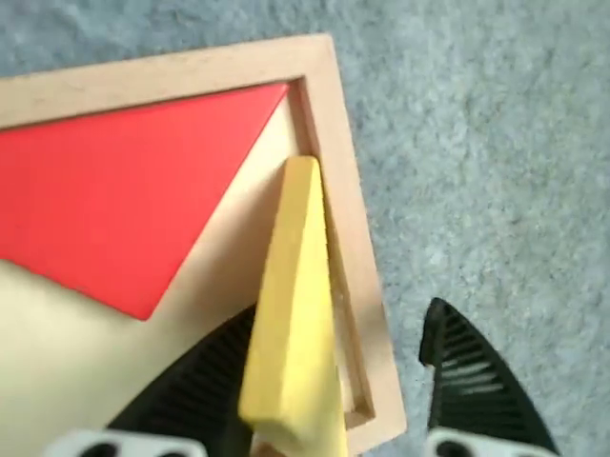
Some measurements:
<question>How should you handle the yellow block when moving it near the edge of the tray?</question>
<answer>Grip it gently but firmly by its sides and keep it clear of the raised wooden rim.</answer>
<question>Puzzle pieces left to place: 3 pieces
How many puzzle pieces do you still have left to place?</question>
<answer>I have 3 pieces left to place.</answer>
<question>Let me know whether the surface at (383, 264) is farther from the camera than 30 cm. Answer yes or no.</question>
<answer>no</answer>
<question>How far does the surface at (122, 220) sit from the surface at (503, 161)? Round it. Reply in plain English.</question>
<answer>Best guess: 12 cm.</answer>
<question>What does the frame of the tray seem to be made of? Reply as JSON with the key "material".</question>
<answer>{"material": "wood"}</answer>
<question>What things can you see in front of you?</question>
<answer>I can see a red flat piece, a yellow block, a wooden tray, a grey surface and the black fingers of my gripper.</answer>
